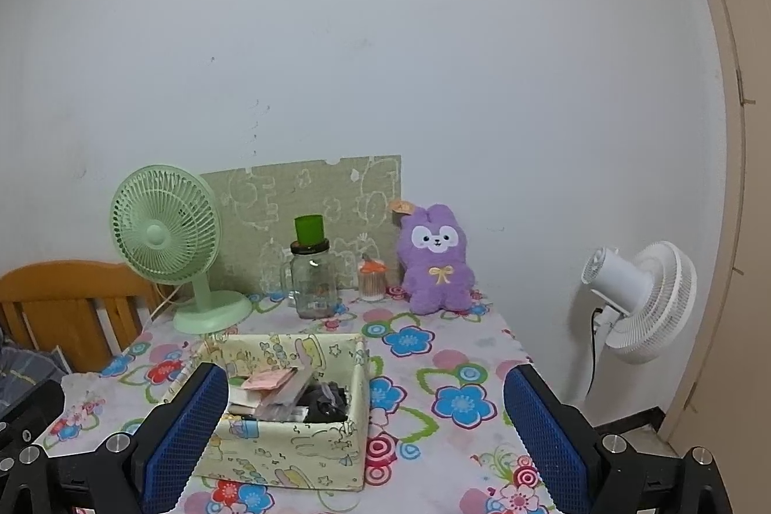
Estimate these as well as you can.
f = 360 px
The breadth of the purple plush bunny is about 12.0 centimetres.
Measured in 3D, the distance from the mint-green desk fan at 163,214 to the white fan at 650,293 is 95.5 centimetres.
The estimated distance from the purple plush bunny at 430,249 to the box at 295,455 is 46.7 centimetres.
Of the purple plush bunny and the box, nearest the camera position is the box.
